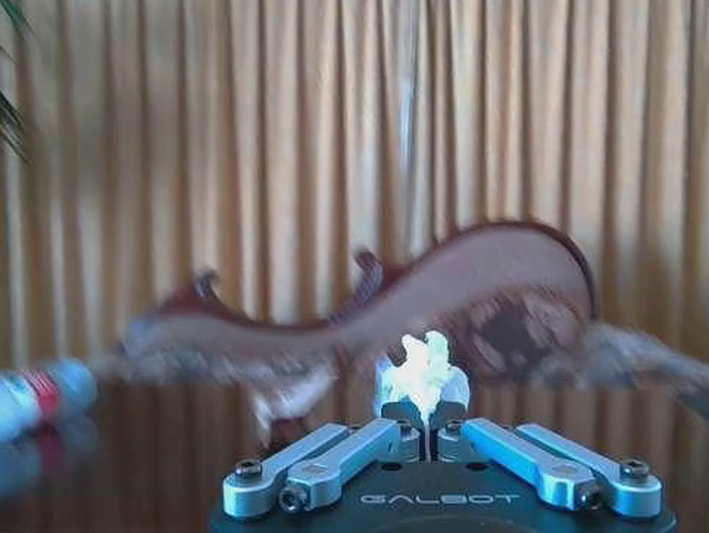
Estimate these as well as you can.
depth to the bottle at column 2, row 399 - 0.65 metres
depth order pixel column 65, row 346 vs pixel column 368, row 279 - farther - Pixel column 65, row 346
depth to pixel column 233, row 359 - 1.86 metres
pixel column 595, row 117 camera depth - 2.47 metres
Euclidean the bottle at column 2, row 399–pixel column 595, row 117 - 2.46 metres
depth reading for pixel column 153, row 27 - 2.60 metres
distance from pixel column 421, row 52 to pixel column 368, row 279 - 1.10 metres
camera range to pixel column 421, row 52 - 2.50 metres
